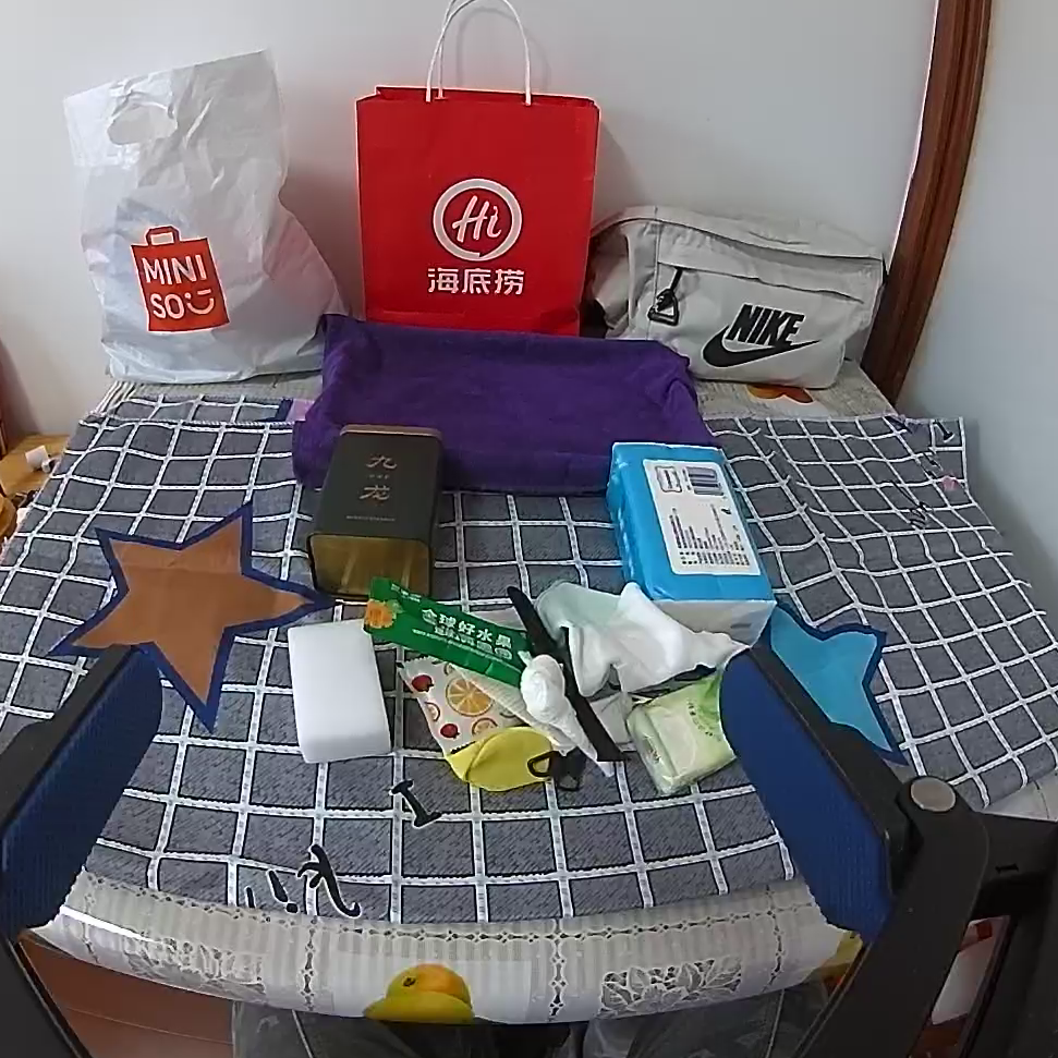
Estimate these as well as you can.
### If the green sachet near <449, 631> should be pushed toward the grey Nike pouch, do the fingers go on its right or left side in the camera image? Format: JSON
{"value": "left"}

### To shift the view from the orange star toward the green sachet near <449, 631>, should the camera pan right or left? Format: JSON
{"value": "right"}

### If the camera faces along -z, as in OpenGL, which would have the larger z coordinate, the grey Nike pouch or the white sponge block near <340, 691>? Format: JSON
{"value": "the white sponge block"}

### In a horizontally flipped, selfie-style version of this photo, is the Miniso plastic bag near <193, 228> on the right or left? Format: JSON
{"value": "right"}

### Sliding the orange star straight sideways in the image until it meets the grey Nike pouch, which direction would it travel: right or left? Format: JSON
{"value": "right"}

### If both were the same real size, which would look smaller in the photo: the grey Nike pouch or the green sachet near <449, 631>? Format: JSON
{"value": "the grey Nike pouch"}

